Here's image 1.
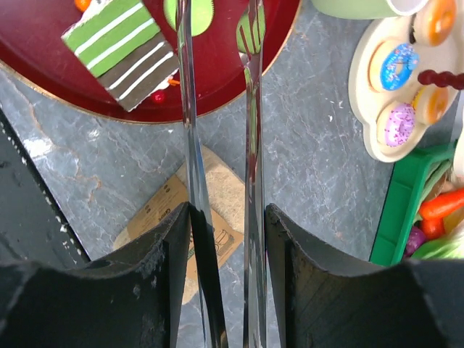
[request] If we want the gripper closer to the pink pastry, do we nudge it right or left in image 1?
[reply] Right.
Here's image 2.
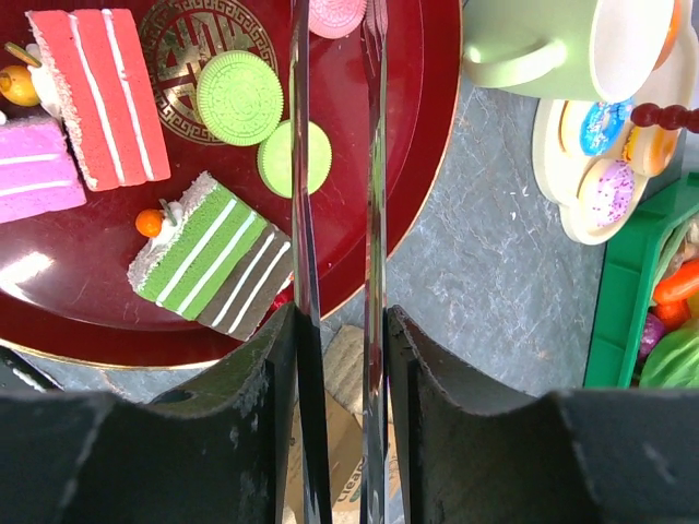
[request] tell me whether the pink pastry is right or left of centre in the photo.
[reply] Left.
